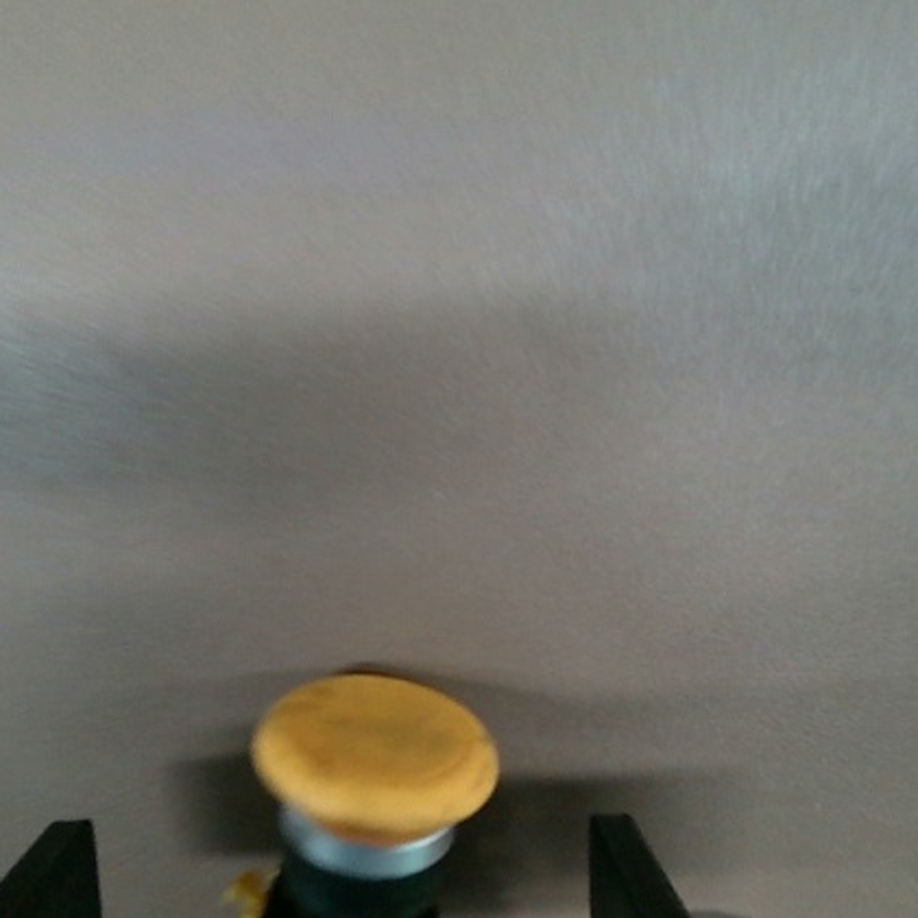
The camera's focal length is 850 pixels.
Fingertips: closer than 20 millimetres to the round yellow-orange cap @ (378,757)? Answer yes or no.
no
